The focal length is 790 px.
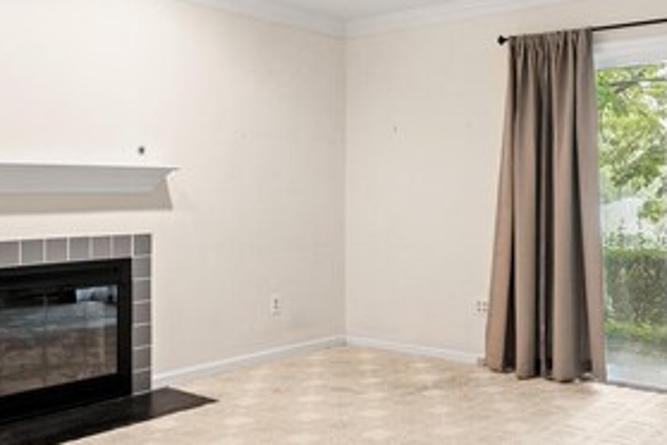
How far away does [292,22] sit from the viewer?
5.59 m

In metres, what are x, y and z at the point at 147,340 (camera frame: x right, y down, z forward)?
(-1.09, 0.69, 4.76)

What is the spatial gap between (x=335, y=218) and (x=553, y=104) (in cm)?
192

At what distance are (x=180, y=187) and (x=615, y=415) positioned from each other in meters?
2.84

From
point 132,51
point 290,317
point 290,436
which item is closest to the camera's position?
point 290,436

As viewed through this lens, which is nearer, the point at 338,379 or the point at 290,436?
the point at 290,436

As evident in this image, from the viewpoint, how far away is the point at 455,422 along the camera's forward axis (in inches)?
160

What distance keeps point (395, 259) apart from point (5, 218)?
2739 mm

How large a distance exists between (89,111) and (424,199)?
7.82 feet

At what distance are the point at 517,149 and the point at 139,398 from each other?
2.74 meters

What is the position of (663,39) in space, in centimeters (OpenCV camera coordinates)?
(195, -108, 453)

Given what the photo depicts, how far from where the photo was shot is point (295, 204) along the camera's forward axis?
224 inches

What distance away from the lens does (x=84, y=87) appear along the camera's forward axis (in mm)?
4444

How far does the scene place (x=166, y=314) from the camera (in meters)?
4.89

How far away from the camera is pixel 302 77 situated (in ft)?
18.8

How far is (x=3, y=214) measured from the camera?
163 inches

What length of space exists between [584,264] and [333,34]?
100 inches

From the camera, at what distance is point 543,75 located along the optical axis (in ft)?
16.2

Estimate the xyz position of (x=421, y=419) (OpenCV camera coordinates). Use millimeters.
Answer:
(461, 1008, 4118)

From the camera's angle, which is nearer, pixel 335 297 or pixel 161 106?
pixel 161 106

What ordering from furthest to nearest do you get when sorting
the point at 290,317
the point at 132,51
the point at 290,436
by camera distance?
1. the point at 290,317
2. the point at 132,51
3. the point at 290,436

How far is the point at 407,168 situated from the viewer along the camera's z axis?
5730 millimetres

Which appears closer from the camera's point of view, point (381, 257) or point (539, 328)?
point (539, 328)
